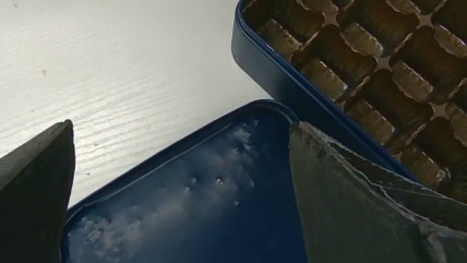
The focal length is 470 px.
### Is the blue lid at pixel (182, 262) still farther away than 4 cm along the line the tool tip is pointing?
No

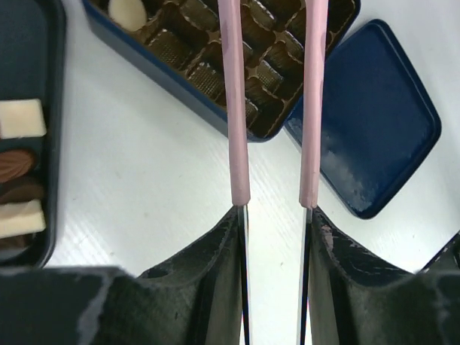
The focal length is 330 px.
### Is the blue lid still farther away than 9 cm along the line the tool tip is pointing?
Yes

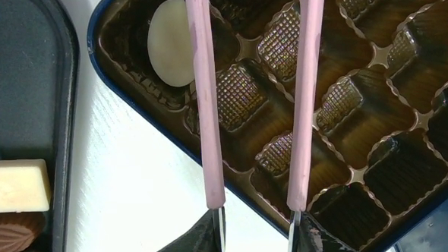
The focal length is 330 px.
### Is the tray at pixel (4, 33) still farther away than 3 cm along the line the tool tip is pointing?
Yes

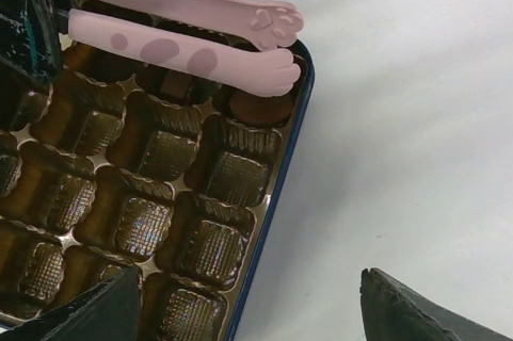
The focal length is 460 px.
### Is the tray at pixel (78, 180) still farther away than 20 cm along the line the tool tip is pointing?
No

